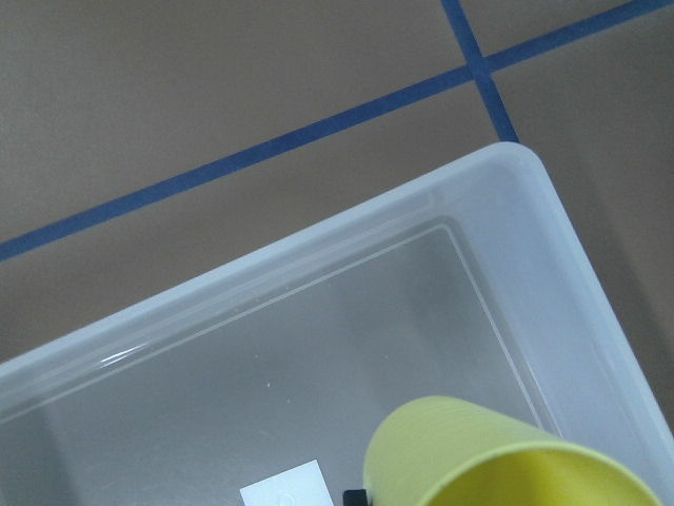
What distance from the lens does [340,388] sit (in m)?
0.27

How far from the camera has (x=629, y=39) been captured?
282 mm

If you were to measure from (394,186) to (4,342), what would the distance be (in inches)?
9.35

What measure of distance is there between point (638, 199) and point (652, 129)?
42 millimetres

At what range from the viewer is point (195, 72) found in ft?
0.93

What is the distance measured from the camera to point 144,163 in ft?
0.92

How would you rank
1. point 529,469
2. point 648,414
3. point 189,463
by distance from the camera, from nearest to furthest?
point 648,414
point 529,469
point 189,463

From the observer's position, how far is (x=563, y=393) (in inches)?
9.72

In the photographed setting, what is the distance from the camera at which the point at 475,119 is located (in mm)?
280

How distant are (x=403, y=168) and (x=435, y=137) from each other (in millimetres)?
25

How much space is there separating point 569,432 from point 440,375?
7.1 centimetres

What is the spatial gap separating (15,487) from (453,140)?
313 millimetres

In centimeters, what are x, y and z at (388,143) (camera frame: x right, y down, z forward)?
(2.9, -6.4, 28.0)

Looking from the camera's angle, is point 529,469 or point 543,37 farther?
point 543,37

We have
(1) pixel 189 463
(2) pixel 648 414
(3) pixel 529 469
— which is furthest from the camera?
(1) pixel 189 463

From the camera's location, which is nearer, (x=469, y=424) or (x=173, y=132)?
(x=469, y=424)

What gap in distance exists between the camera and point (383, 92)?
0.925 feet

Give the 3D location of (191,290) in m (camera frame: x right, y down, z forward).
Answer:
(-0.052, 0.012, 0.174)

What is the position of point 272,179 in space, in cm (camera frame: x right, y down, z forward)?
(-3.7, -4.3, 28.0)

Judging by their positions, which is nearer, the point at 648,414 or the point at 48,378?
the point at 648,414

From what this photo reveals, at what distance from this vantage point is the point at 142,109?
0.28 meters

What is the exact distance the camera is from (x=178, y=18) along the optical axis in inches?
11.25

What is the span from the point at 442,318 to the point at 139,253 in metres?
0.17
